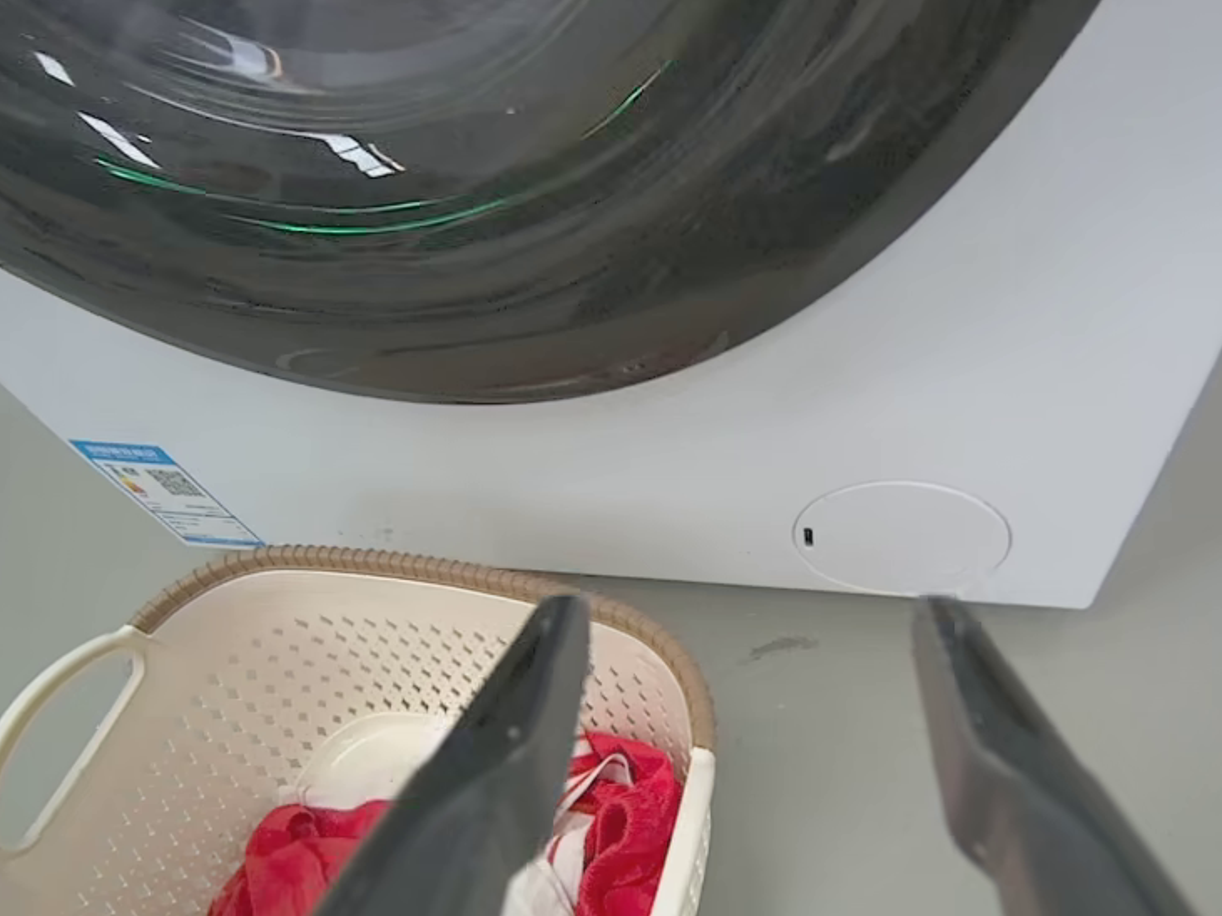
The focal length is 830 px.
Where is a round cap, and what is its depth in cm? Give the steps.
Location: (901, 539)
Endpoints: (789, 538), (1012, 538)
Size in the image = 1012 − 789 = 223 px
Real size ≈ 11.9 cm
Depth = focal length × real size / size in the image = 830 × 11.9 / 223 = 44.3 cm
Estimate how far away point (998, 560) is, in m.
0.46
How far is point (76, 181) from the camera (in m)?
0.30
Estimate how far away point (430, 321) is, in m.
0.32
